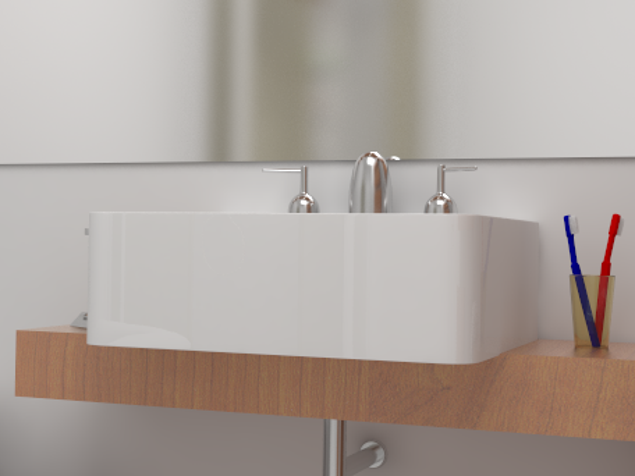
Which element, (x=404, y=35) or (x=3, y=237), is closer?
(x=404, y=35)

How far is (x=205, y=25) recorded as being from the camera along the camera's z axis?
2.53 m

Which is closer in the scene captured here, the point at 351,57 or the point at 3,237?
the point at 351,57

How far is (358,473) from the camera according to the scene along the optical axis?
241 centimetres

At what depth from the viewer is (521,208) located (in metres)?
2.31

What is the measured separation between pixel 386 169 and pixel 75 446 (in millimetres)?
924

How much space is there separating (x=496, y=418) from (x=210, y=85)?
96 cm

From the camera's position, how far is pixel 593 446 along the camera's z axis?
2.26 meters

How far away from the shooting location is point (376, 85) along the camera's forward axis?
2.40 metres

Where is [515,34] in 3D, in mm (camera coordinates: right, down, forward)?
(369, -380, 2309)

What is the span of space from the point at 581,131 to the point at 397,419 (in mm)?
651

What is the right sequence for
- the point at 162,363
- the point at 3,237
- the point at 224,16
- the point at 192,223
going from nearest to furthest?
the point at 192,223 → the point at 162,363 → the point at 224,16 → the point at 3,237

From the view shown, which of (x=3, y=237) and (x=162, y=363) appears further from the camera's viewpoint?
(x=3, y=237)

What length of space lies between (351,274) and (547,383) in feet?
1.18

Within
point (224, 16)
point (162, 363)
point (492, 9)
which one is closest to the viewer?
point (162, 363)

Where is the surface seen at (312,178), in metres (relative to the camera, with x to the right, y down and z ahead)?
(-0.01, -0.12, 2.45)

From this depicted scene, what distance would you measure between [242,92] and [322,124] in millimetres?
186

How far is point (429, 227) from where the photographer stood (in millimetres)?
1807

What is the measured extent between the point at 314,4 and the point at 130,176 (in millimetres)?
532

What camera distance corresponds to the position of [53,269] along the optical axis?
8.72 ft

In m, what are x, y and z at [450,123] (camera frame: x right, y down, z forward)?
(0.25, -0.22, 2.35)

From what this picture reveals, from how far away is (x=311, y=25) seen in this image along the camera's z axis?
2450 millimetres

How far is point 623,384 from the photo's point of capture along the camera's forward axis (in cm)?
189
